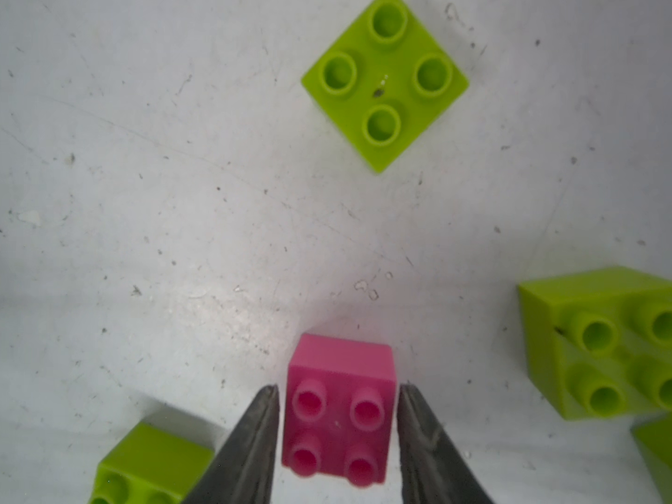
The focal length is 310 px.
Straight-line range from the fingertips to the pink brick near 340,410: 0.008m.
